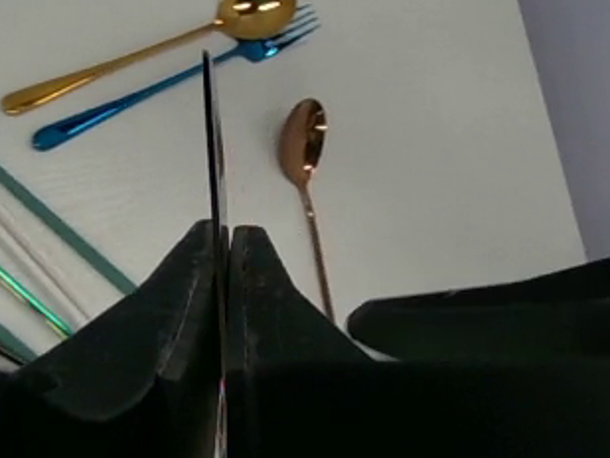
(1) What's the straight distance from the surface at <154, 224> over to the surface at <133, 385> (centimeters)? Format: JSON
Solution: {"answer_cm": 35.2}
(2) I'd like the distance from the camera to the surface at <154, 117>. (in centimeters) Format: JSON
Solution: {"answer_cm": 42.6}
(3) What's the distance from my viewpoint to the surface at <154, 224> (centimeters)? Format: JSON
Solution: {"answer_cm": 41.8}
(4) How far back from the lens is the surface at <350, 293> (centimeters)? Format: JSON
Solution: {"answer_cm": 51.4}
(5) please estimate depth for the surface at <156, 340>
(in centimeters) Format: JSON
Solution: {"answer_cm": 8.8}
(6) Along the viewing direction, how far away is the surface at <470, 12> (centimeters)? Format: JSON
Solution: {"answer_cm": 66.5}
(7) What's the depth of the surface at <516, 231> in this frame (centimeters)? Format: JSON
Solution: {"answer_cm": 66.2}
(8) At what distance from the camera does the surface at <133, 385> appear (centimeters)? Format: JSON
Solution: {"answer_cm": 7.3}
